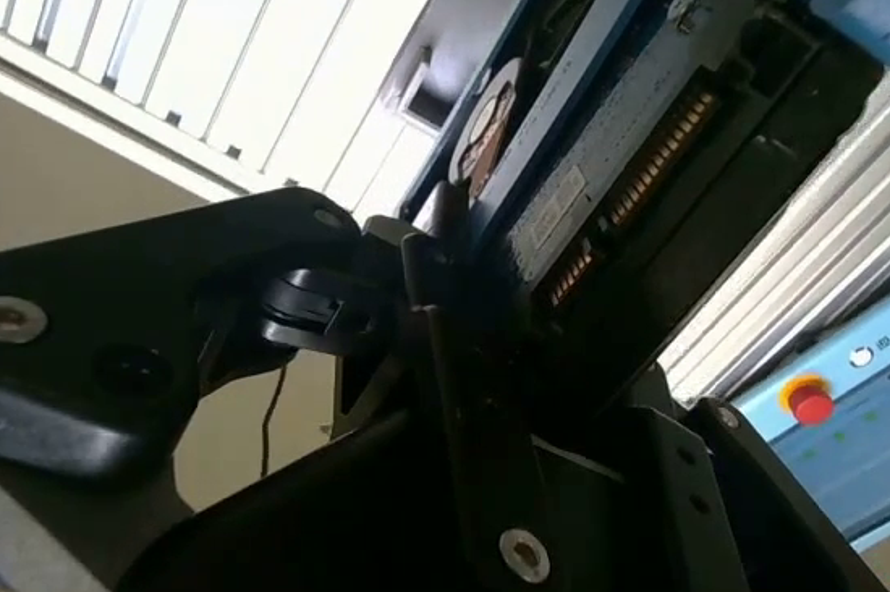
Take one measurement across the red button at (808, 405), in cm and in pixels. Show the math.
Physical size: about 3.0 cm
Edges: (788, 405), (832, 405)
Size in pixels = 832 - 788 = 44 px
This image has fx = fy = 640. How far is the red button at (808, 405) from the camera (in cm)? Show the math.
Depth = focal length * physical size / size in pixels = 640 * 3.0 / 44 = 43.6 cm
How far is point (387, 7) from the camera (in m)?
0.369
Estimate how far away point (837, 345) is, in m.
0.462
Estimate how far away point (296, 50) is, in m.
0.379
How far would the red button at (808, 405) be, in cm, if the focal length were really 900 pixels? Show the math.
Depth = focal length * physical size / size in pixels = 900 * 3.0 / 44 = 61.4 cm
